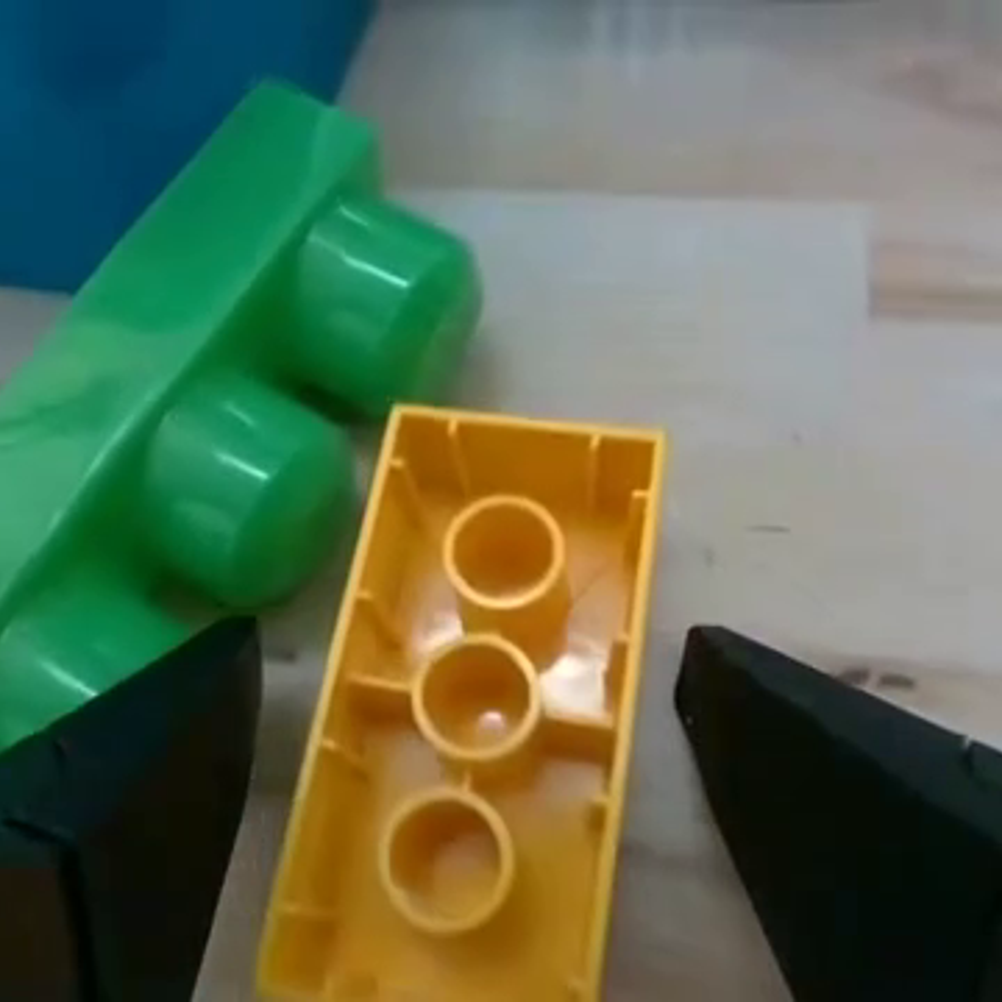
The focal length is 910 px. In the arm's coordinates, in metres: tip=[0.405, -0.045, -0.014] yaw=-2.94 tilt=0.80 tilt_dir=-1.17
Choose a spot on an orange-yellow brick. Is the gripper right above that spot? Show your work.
Orange-yellow brick: pixel (460, 700)
Going straight down, the gripper lands at: (478, 657)
Gap right in the image ≈ -0.001 m
Gap up in the image ≈ -0.007 m
Image right, in the arm's axes = (cos(yaw), sin(yaw)) = (cos(-2.94), sin(-2.94)) = (-0.980, -0.200)
Image up, in the arm's axes = (-sin(yaw), cos(yaw)) = (0.200, -0.980)
Move = gap right × image right + gap up × image up = -0.001 × (-0.980, -0.200) + (-0.007) × (0.200, -0.980) = (0.000, 0.007) m
New position = tip + move = (0.405, -0.045) + (0.000, 0.007) = (0.405, -0.038) m
Distance to move = √(0.000² + 0.007²) = 0.007 m
Lined up (within 0.02 m)? 0.007 < 0.02, so yes
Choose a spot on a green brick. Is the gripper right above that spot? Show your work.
Green brick: pixel (98, 502)
Going straight down, the gripper lands at: (478, 657)
Gap right in the image ≈ -0.037 m
Gap up in the image ≈ 0.012 m
Image right, in the arm's axes = (cos(yaw), sin(yaw)) = (cos(-2.94), sin(-2.94)) = (-0.980, -0.200)
Image up, in the arm's axes = (-sin(yaw), cos(yaw)) = (0.200, -0.980)
Move = gap right × image right + gap up × image up = -0.037 × (-0.980, -0.200) + 0.012 × (0.200, -0.980) = (0.039, -0.004) m
New position = tip + move = (0.405, -0.045) + (0.039, -0.004) = (0.444, -0.049) m
Distance to move = √(0.039² + (-0.004)²) = 0.039 m
Lined up (within 0.02 m)? 0.039 ≥ 0.02, so no
